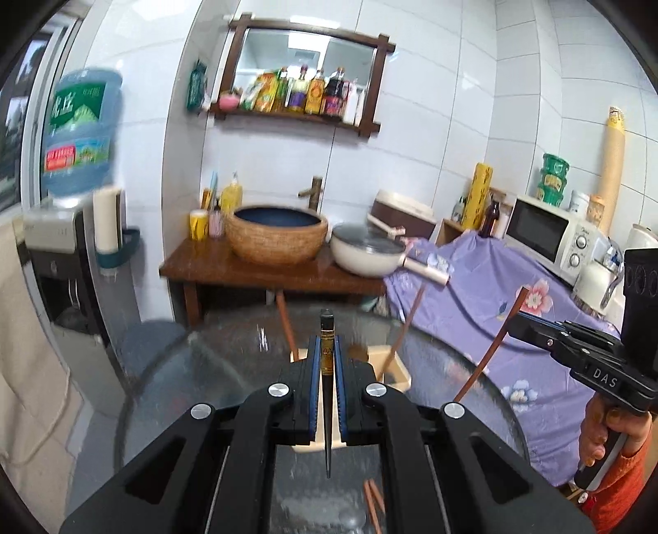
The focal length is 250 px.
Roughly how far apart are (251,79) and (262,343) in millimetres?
1107

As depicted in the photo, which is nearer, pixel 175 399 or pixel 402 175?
pixel 175 399

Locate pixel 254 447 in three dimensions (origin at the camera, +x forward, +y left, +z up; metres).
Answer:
(0.057, 0.021, -0.049)

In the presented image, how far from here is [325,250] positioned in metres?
1.063

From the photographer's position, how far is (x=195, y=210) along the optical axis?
0.985 meters

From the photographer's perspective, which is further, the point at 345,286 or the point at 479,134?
the point at 479,134

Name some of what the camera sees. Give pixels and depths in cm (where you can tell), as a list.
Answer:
- cream holder [397,372]: 31.2 cm
- black chopstick [328,411]

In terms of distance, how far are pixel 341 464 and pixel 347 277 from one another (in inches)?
25.21

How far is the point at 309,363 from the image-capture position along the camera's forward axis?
0.104m

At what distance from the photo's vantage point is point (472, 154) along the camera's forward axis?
3.764 feet

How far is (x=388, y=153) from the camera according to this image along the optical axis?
110.2 cm

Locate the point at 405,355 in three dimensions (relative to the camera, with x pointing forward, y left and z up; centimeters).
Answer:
(56.4, -18.5, -18.9)

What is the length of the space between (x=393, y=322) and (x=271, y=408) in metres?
0.646

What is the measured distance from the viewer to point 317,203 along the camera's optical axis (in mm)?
1090

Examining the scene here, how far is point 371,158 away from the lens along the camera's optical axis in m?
1.106

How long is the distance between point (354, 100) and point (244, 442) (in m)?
1.171

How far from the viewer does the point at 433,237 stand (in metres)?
1.357

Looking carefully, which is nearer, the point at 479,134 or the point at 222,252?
the point at 222,252
